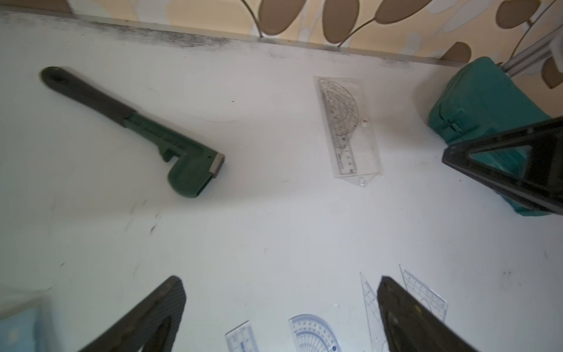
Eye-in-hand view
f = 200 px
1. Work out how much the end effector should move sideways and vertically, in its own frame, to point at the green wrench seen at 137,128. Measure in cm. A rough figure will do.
17cm to the left, 3cm up
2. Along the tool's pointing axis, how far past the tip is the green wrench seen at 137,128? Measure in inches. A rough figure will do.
about 7in
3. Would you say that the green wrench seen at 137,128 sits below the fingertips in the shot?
no
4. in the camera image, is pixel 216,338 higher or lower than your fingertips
lower
